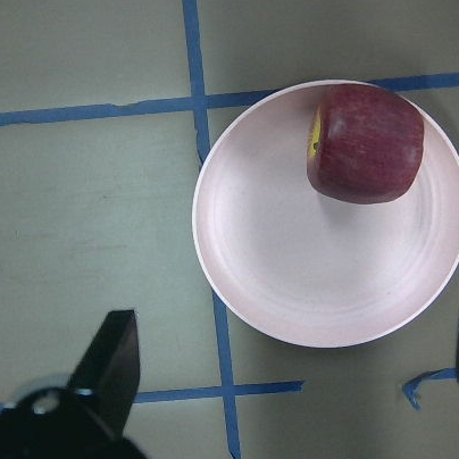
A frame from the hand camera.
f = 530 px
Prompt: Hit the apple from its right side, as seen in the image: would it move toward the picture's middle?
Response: Yes

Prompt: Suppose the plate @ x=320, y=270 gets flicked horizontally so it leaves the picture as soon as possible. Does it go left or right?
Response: Right

